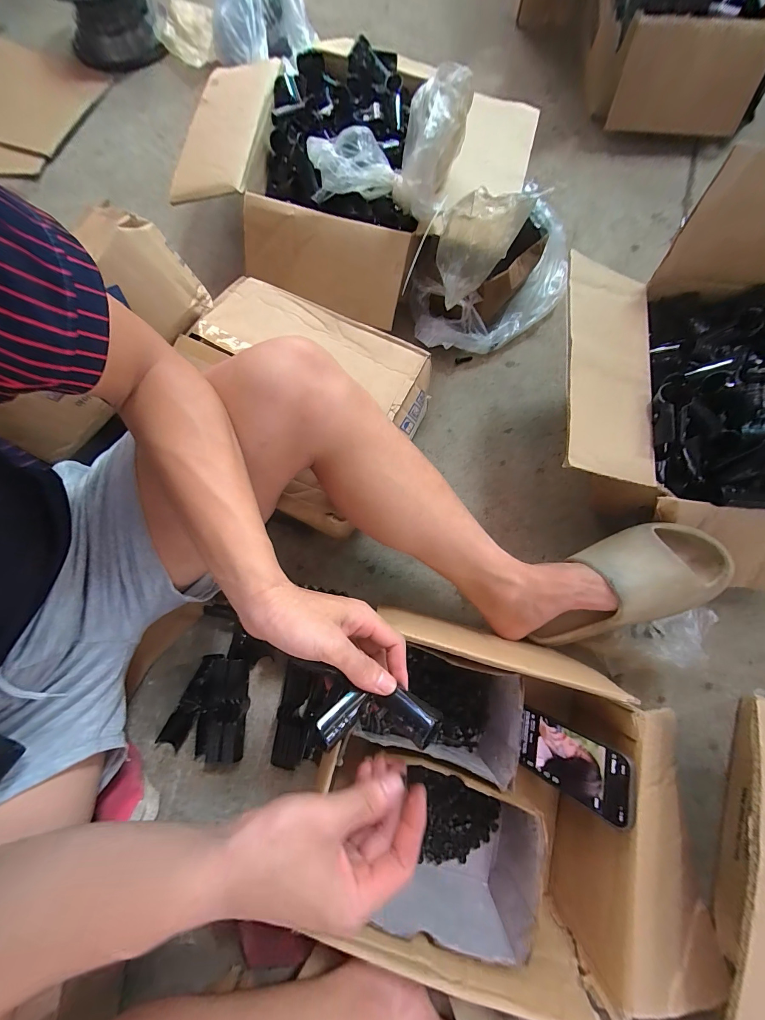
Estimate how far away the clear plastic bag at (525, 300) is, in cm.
51.4
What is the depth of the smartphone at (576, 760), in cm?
40.4
